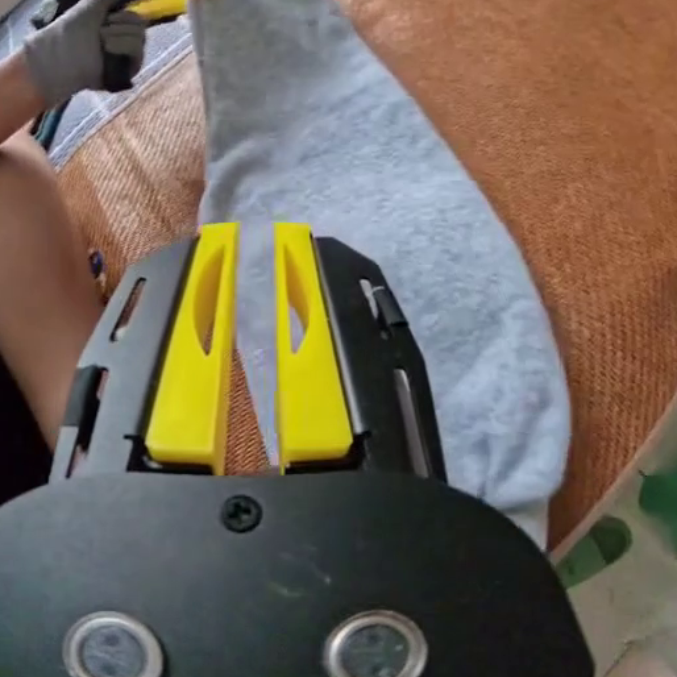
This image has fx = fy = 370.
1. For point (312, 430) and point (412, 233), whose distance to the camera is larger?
Point (412, 233).
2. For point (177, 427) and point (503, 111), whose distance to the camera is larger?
Point (503, 111).
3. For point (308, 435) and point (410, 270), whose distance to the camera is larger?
Point (410, 270).
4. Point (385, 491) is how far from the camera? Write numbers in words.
Two inches.
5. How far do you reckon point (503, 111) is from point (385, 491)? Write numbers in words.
Thirteen inches.
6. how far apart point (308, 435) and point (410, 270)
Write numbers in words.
Eight inches.
